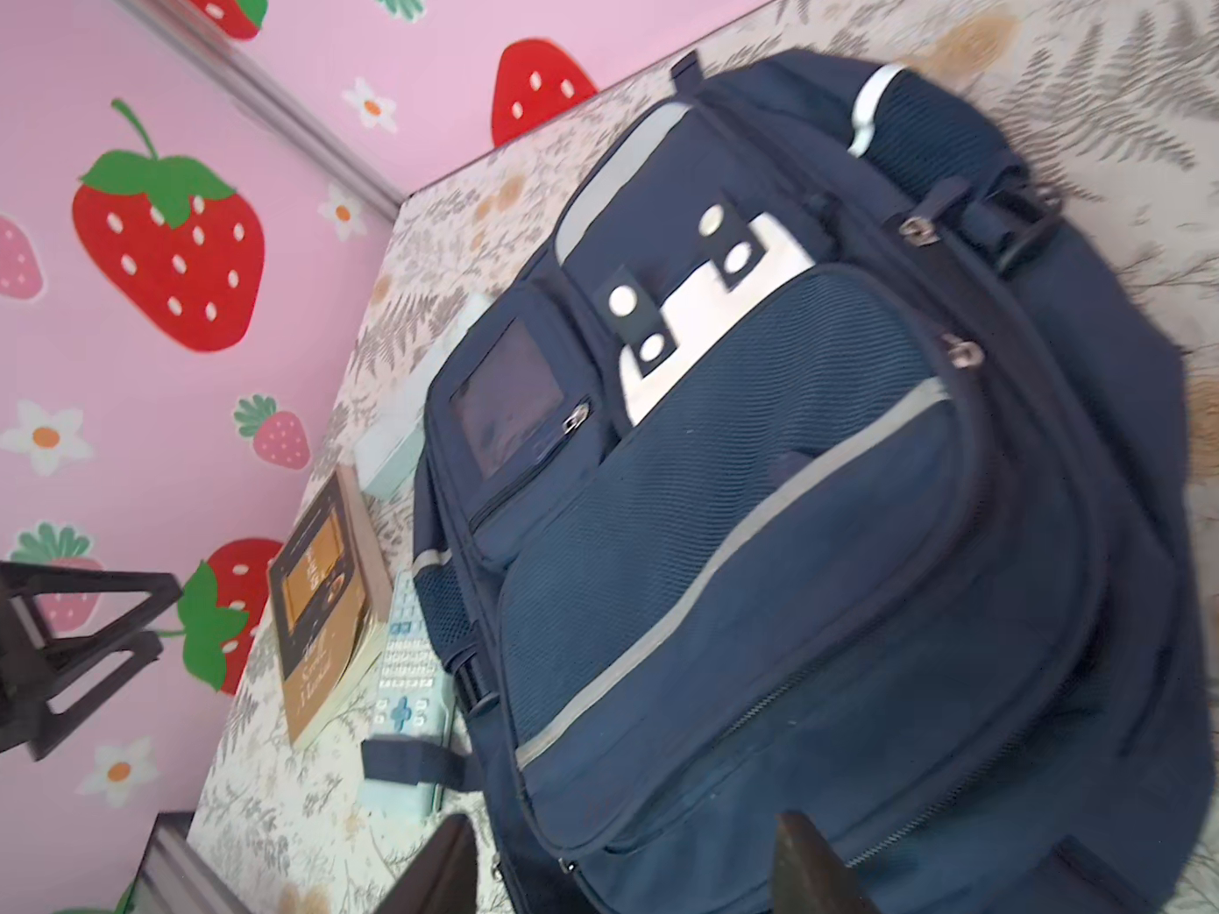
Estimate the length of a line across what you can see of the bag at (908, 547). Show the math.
Actual size ≈ 38.2 cm
Edge pixels: (417, 587), (1185, 526)
Apparent size = √((1185 - 417)² + (587 - 526)²) = 770 px
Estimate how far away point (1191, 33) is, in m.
0.262
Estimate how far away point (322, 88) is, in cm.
65.9
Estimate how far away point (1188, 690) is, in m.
0.157
